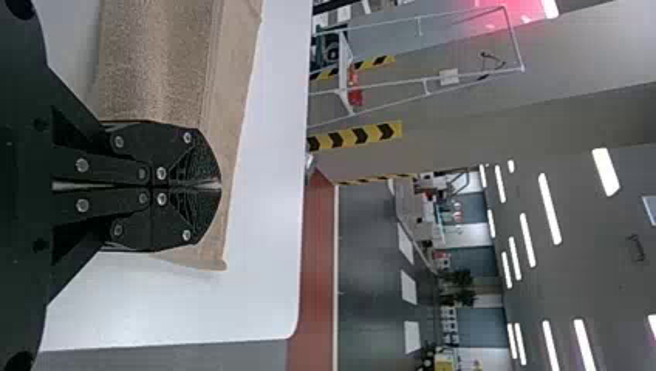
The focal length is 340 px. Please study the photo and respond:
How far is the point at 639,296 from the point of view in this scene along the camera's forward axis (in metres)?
3.261

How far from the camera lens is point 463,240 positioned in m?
14.153

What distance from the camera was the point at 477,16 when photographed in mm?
2288

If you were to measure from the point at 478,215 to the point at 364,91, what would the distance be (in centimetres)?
1270.5

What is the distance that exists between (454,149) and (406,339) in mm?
4644

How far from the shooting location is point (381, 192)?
18.863 feet

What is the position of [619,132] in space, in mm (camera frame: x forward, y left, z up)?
(2310, -1989, 361)

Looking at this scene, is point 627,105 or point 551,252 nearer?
point 627,105

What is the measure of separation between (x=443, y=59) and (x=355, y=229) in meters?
2.198

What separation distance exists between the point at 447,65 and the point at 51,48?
2500mm

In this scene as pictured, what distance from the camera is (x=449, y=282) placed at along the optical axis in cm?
1401.8

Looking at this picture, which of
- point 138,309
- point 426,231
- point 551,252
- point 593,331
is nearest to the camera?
point 138,309

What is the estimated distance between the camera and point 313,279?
8.888ft

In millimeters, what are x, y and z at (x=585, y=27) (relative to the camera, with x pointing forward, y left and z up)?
(2138, -1622, 1011)

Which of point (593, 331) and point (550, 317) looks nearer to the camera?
point (593, 331)

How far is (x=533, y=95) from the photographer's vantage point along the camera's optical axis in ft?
6.835

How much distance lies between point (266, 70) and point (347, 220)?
10.638 ft

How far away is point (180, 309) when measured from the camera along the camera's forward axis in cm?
33.3

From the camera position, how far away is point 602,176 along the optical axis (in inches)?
141.12

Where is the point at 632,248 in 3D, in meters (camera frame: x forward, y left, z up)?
(3.234, -2.903, -0.622)

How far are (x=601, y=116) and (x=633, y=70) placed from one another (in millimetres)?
321

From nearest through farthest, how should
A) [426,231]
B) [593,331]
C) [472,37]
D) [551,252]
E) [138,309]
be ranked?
[138,309] → [472,37] → [593,331] → [551,252] → [426,231]
